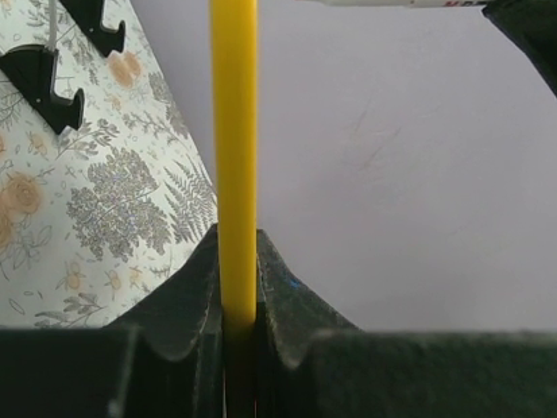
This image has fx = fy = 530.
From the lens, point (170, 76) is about 68.8 cm away.
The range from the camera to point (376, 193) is 67.1 cm.
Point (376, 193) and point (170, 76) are 30.9 cm apart.
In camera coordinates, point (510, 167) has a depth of 63.3 cm.
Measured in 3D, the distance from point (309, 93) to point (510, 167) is 25.3 cm.
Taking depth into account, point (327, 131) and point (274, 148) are 7.1 cm apart.
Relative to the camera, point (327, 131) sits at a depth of 66.7 cm.
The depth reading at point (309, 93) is 66.1 cm.
